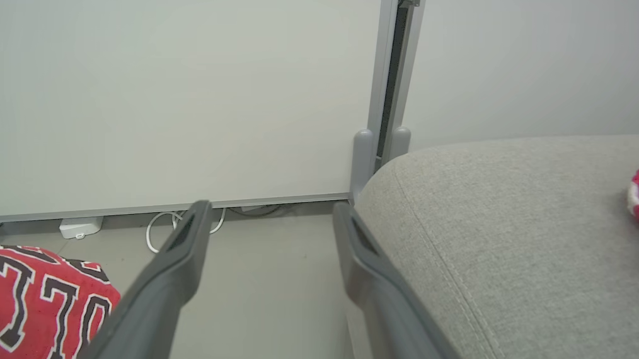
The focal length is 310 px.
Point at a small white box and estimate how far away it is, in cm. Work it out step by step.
Pixel: (77, 228)
Endpoints: (60, 229), (101, 226)
Span in the image = √((101 - 60)² + (229 - 226)²) = 41 px
Physical span ≈ 10.0 cm
Distance from the camera = focal length · physical span / span in the image = 310 · 10.0 / 41 = 75.6 cm
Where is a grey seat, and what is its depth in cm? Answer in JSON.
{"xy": [542, 275], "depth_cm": 19.1}
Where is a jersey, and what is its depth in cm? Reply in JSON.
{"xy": [40, 297], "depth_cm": 18.2}
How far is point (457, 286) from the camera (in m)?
0.212
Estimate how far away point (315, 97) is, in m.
0.606
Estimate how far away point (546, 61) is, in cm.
57.2
